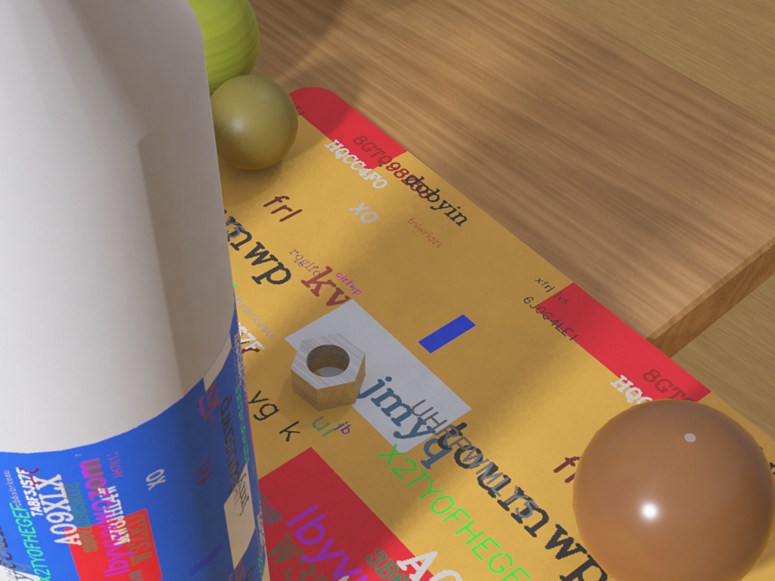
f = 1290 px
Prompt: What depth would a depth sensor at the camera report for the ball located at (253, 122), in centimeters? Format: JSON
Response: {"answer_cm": 56.7}

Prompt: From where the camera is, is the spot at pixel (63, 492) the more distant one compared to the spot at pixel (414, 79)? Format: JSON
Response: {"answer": false}

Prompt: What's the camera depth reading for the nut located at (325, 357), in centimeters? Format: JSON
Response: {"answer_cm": 51.0}

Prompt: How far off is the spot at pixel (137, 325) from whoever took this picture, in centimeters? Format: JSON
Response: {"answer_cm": 27.8}

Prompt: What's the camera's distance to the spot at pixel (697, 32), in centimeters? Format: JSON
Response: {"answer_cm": 227.9}

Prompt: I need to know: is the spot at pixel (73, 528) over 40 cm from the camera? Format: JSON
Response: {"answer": false}

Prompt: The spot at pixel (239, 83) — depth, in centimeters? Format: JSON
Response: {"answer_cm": 57.3}

